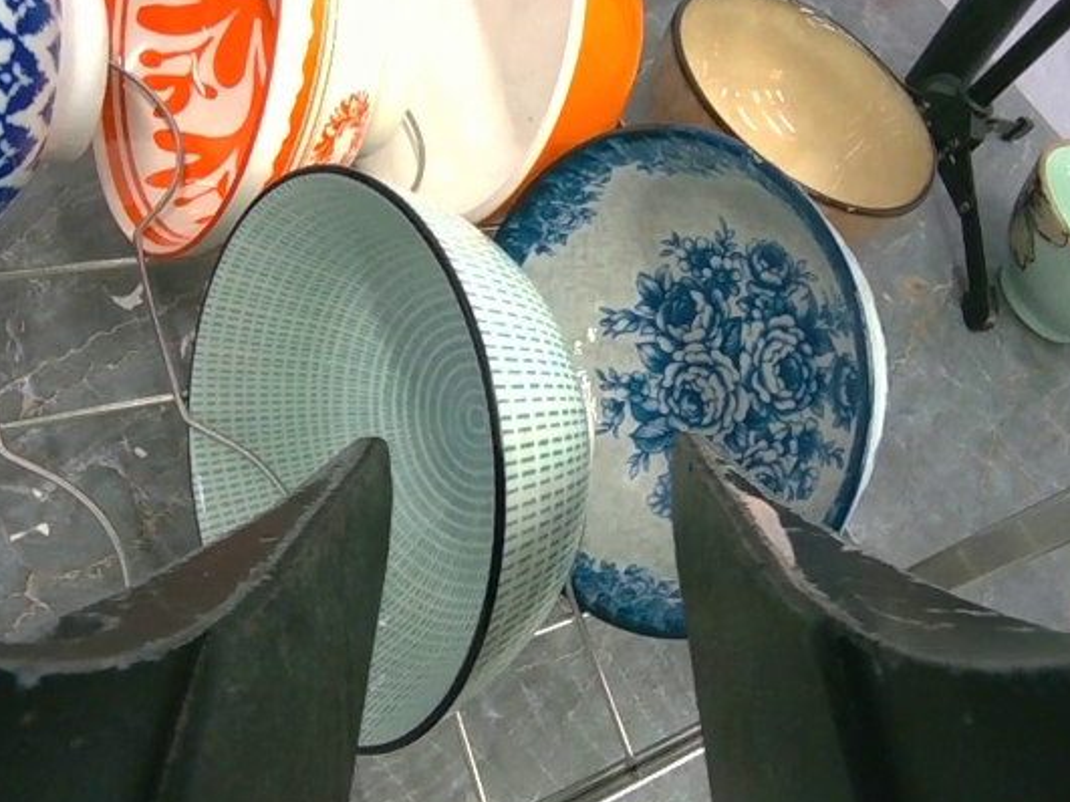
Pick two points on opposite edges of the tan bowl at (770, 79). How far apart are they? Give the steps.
Real size: about 12.7 cm
Opposite edges: (671, 26), (930, 186)
Size in pixels = sqrt((930 - 671)^2 + (186 - 26)^2) = 304 px
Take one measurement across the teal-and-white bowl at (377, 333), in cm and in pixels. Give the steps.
Real size: about 10.2 cm
Opposite edges: (281, 182), (516, 652)
Size in pixels = sqrt((516 - 281)^2 + (652 - 182)^2) = 525 px
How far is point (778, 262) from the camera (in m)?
0.218
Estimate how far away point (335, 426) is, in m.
0.209
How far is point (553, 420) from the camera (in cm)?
14.6
